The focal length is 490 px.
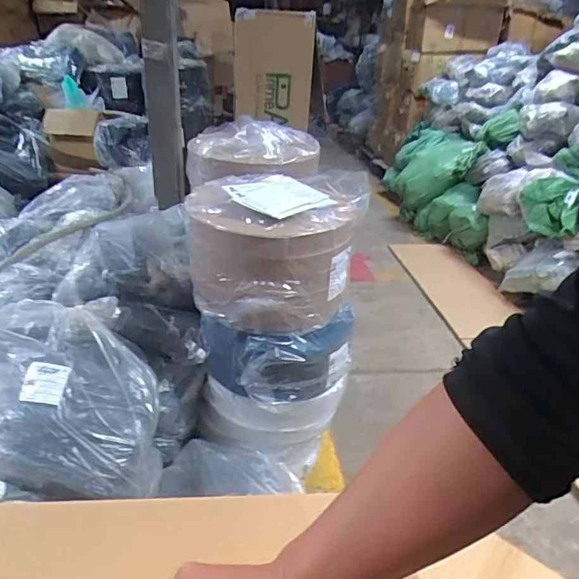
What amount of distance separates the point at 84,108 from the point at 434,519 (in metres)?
2.059

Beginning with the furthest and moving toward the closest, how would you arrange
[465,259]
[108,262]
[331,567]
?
1. [465,259]
2. [108,262]
3. [331,567]

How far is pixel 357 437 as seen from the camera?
1.423 meters

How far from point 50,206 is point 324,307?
3.194 feet

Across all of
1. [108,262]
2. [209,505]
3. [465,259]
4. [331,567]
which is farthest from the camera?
[465,259]

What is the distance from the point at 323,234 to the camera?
87.6cm

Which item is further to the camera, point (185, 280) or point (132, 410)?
point (185, 280)

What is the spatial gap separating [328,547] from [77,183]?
1.489 metres

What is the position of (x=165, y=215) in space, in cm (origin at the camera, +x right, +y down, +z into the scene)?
(-30.7, -18.1, 120.5)

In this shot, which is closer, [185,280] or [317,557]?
[317,557]

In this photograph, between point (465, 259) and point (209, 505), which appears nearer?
point (209, 505)

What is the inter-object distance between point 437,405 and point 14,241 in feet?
4.538

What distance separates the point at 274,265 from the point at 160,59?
27.85 inches

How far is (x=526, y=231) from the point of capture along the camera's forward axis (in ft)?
7.671

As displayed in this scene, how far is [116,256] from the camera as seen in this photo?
3.503ft

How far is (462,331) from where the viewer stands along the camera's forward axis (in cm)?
201.4

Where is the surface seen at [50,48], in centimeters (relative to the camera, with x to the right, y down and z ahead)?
(-102.3, -102.6, 210.1)

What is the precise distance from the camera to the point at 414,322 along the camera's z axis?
2.092 m

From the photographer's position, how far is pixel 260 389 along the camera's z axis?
0.991 meters

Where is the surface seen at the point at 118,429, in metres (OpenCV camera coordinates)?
(-0.303, 0.249, 0.848)

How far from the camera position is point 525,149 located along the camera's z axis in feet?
8.494

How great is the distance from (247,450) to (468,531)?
31.05 inches

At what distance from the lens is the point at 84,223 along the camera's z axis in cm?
125.9
